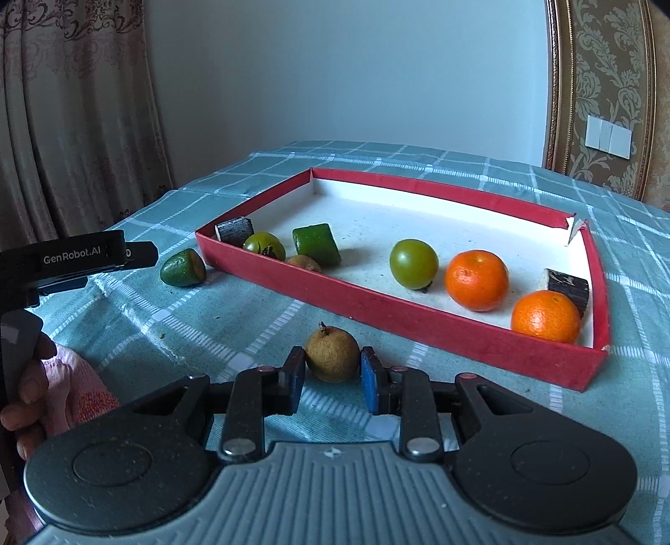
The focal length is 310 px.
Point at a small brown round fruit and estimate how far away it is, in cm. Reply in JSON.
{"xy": [331, 351], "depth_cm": 13.3}
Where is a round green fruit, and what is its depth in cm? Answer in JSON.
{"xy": [415, 263], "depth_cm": 20.6}
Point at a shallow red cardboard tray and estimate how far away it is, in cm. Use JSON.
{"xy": [568, 366], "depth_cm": 12.9}
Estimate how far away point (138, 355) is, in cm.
18.3
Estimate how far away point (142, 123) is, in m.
0.86
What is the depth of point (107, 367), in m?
0.17
